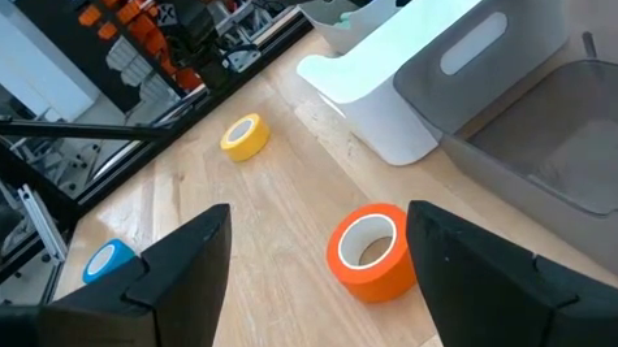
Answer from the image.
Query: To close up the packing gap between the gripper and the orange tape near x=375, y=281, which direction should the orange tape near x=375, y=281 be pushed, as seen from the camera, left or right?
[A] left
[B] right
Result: A
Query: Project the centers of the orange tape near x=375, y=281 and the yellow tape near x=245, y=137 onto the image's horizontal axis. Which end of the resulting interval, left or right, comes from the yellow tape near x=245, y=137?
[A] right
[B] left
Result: B
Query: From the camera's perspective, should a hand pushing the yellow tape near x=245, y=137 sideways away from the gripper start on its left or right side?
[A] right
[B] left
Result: A
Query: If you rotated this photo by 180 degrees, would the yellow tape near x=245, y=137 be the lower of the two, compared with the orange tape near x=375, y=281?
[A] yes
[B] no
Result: A
